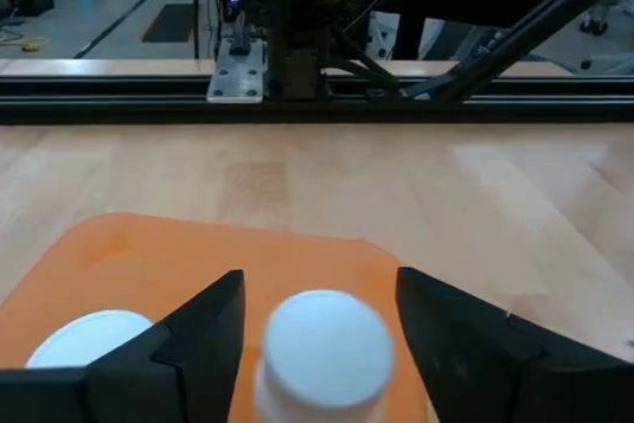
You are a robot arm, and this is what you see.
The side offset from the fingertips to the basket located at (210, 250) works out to five centimetres to the left.
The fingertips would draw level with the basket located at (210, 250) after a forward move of eleven centimetres.
